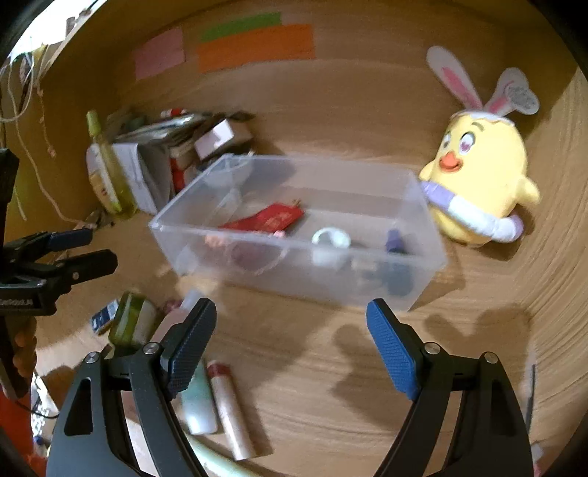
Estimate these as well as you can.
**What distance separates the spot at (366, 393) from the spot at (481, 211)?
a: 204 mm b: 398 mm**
a

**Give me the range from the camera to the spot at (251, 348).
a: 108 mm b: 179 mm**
b

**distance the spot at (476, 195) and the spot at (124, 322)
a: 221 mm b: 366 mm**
b

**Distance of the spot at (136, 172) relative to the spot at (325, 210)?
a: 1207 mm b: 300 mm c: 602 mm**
b

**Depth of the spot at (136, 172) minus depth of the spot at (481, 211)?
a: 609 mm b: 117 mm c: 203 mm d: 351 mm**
b

